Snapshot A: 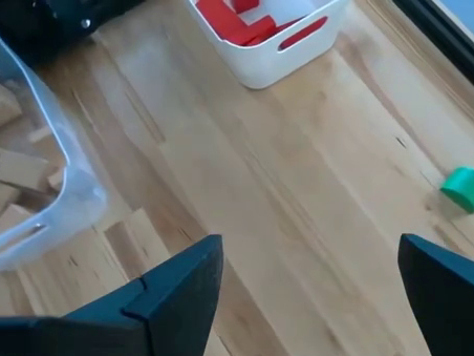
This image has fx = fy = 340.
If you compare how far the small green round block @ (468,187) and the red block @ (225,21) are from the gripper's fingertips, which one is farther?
red block

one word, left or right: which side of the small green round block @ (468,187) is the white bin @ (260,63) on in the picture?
left

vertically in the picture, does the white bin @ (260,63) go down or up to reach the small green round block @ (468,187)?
down

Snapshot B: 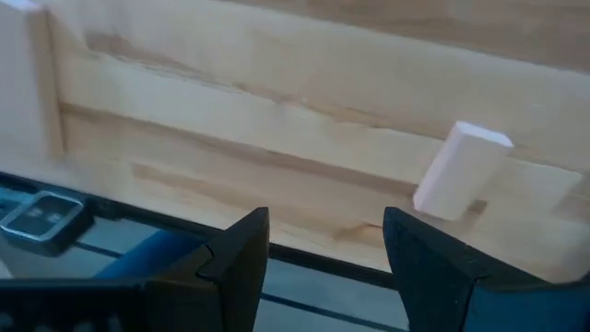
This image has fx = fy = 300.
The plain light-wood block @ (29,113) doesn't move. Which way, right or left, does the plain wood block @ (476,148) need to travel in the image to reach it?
left

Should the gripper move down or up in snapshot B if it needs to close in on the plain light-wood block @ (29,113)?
up

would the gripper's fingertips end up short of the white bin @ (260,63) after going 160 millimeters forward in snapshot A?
Yes.

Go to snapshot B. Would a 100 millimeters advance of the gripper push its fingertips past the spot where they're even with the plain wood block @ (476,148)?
Yes.

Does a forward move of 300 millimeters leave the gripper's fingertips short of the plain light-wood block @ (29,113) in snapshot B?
No.

